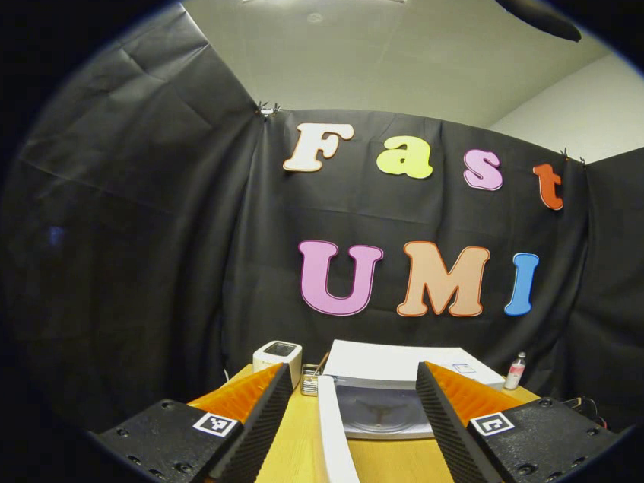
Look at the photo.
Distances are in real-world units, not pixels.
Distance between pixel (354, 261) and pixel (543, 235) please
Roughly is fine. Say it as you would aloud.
Eighty-three centimetres.
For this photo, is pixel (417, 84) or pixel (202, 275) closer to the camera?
Pixel (202, 275).
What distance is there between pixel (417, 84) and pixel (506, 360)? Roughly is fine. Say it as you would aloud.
One hundred ninety-four centimetres.
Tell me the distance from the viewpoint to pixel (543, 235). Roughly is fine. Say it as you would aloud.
Seventy-one centimetres.
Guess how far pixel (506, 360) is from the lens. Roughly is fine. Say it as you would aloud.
Sixty-five centimetres.
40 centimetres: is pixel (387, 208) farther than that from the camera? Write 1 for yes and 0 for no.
1
